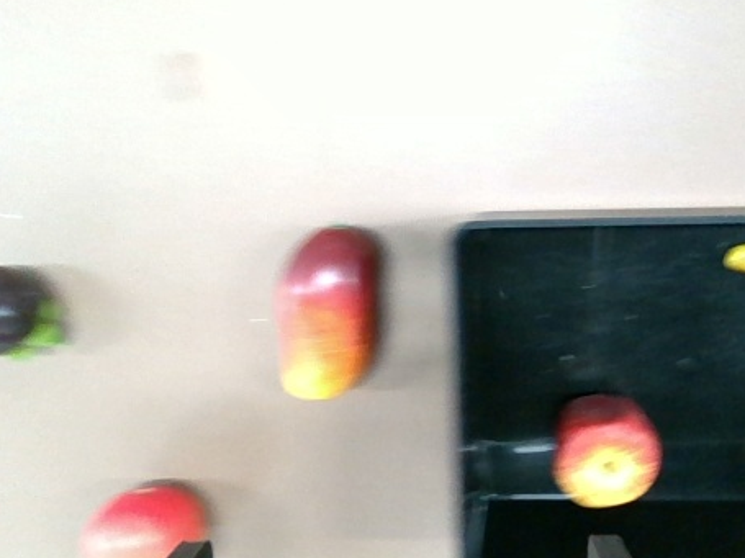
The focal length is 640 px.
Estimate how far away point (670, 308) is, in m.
0.436
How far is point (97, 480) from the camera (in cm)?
50.7
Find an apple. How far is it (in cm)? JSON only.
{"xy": [609, 449], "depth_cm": 40.1}
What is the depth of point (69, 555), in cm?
53.2
